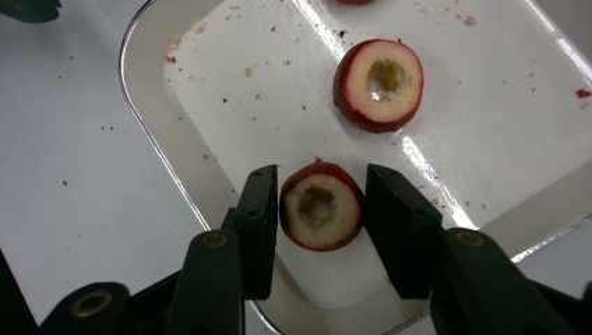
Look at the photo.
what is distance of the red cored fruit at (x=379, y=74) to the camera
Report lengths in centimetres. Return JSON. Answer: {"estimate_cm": 10.1}
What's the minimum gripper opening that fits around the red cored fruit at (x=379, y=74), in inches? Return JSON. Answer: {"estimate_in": 1.1}
